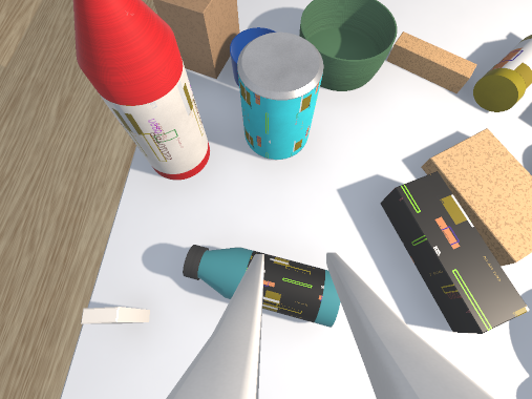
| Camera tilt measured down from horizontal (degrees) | 69 |
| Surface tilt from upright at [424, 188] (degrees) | 90 |
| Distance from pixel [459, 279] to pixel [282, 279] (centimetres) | 14.9 |
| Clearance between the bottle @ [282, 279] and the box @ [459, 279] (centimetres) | 7.9 |
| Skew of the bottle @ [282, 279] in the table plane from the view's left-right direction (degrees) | 15 |
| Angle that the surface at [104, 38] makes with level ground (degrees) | 64 |
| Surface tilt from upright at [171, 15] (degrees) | 0 |
